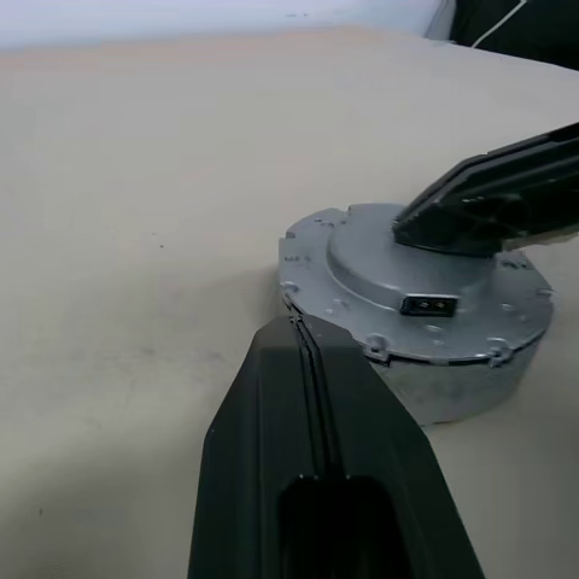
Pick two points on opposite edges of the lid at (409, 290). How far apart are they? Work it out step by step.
True size ≈ 8.6 cm
Opposite edges: (280, 241), (535, 339)
Size in pixels = sqrt((535 - 280)^2 + (339 - 241)^2) = 273 px
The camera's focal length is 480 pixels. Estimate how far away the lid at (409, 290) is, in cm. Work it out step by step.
Depth = focal length * true size / size in pixels = 480 * 8.6 / 273 = 15.1 cm
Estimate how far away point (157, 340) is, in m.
0.18
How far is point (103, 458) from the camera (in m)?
0.14
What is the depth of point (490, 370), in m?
0.14
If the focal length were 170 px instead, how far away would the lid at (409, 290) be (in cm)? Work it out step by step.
Depth = focal length * true size / size in pixels = 170 * 8.6 / 273 = 5.4 cm
